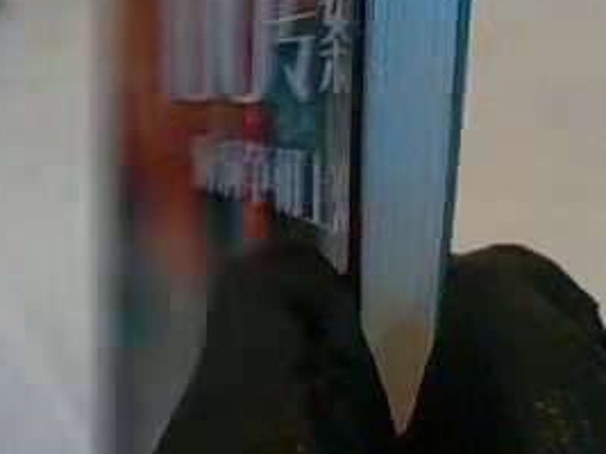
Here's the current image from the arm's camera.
How far from the book seen at 273,19 is pixel 421,303? Tell me briefly.

The direct distance between pixel 421,303 and the book seen at 273,19 works out to 2.1 inches.

What's the depth to the book seen at 273,19? Tell me briefly.

The z-distance from the camera to the book seen at 273,19 is 4.7 inches.

Can you tell how far pixel 421,303 is from the camera? Tell me briefly.

The range from the camera to pixel 421,303 is 3.2 inches.

